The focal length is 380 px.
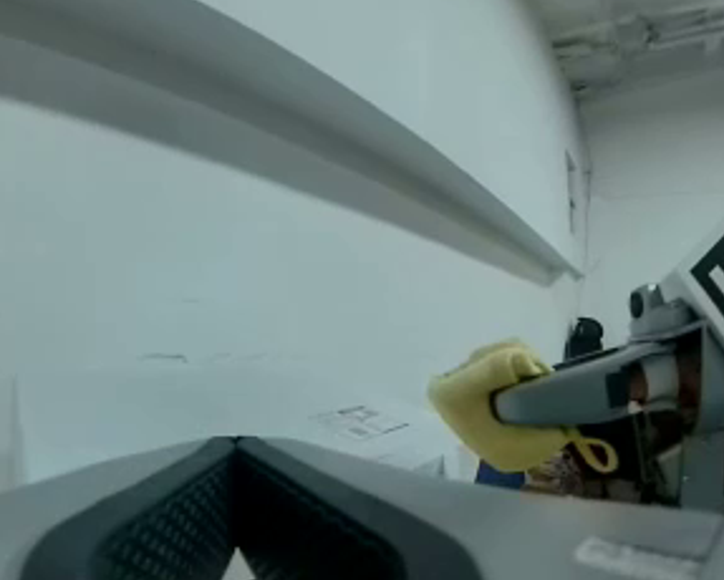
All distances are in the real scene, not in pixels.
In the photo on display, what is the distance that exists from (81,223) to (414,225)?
915 millimetres

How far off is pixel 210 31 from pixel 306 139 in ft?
1.107

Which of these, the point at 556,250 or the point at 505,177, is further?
the point at 556,250

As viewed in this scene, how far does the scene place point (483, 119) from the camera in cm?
127.8

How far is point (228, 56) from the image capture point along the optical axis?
0.541 metres

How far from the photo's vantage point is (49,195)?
38.8 centimetres

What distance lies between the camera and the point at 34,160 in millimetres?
365

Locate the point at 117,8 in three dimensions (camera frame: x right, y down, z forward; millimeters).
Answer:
(-318, -412, 382)

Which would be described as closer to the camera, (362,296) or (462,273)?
(362,296)

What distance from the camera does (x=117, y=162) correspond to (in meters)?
0.465

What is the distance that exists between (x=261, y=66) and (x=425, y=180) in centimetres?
71.2

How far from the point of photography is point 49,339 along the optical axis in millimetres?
400

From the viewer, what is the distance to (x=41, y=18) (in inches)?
13.38

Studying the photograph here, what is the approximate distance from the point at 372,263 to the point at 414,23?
64.8cm

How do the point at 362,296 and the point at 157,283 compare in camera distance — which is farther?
the point at 362,296

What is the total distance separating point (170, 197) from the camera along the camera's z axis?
54.1 cm

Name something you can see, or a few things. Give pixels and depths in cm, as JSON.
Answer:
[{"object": "cloth", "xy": [480, 397], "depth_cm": 25.1}]

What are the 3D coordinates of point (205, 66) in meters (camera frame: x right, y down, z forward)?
(-0.251, -0.398, 0.564)
